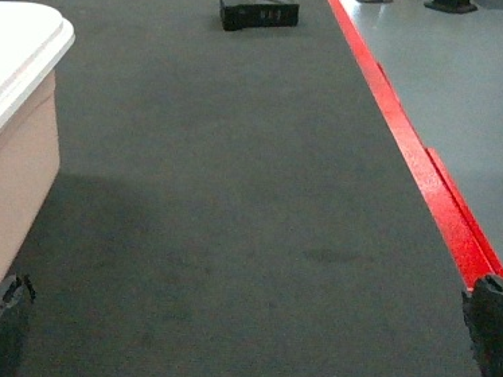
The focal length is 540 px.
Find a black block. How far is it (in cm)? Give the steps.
Position in the image: (258, 11)
Edges: (219, 12), (299, 12)
Size in pixels = 299 − 219 = 80 px
Actual size ≈ 14.7 cm
Distance from the camera = focal length × actual size / size in pixels = 540 × 14.7 / 80 = 99.2 cm
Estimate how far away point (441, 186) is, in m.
0.527
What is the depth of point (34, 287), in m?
0.404
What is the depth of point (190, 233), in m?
0.460
